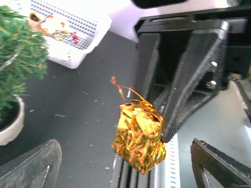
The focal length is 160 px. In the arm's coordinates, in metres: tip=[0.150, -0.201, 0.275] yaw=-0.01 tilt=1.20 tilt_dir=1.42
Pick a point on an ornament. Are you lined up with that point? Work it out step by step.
Ornament: pixel (139, 137)
Spot straight below the gripper: (125, 150)
Gap right in the image: about 0.006 m
Gap up in the image: about 0.006 m
Image right, in the arm's axes = (cos(yaw), sin(yaw)) = (cos(-0.01), sin(-0.01)) = (1.000, -0.010)
Image up, in the arm's axes = (-sin(yaw), cos(yaw)) = (0.010, 1.000)
Move = gap right * image right + gap up * image up = 0.006 * (1.000, -0.010) + 0.006 * (0.010, 1.000) = (0.006, 0.006) m
New position = tip + move = (0.150, -0.201) + (0.006, 0.006) = (0.156, -0.195) m
Distance to move = sqrt(0.006^2 + 0.006^2) = 0.008 m
Lined up (within 0.02 m)? 0.008 < 0.02, so yes
